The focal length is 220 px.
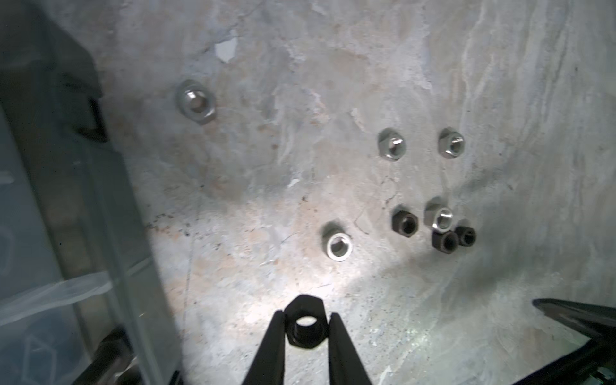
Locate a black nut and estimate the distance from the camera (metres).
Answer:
(307,337), 0.088 metres

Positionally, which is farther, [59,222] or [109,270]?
[59,222]

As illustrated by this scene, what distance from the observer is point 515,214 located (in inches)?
9.42

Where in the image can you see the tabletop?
(266, 173)

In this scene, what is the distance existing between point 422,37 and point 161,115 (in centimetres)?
24.0

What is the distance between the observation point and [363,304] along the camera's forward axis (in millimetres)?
209

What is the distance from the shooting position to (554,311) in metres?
0.135

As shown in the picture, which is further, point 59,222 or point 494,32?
point 494,32

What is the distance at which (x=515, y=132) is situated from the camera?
23.2 centimetres

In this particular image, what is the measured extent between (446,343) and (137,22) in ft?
1.279

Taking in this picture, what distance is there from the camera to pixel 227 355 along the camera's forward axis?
187 mm

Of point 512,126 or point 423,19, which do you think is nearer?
point 423,19

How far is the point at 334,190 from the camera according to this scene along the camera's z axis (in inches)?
7.74

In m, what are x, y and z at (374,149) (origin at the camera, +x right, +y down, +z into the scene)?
(0.066, -0.042, 0.202)

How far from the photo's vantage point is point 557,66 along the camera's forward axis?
0.781 feet

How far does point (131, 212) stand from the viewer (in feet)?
0.506

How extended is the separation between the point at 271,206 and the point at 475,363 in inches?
11.05

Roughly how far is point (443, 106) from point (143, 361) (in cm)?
30.5

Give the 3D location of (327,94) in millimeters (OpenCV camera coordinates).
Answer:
(21, -84, 190)
